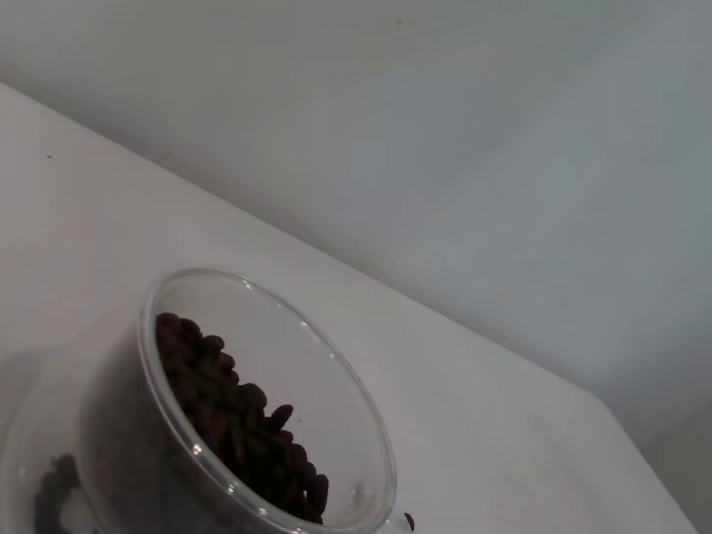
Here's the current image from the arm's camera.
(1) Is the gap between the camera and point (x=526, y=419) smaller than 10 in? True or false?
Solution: false
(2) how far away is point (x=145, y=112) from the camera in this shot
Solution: 15.6 in
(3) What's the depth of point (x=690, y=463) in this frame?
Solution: 40.3 in
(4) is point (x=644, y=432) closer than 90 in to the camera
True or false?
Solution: true
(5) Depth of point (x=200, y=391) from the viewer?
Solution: 7.0 in
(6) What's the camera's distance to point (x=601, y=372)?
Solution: 33.7 in
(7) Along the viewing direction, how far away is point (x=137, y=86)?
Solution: 15.0 in
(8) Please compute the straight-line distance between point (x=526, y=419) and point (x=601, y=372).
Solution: 11.7 in
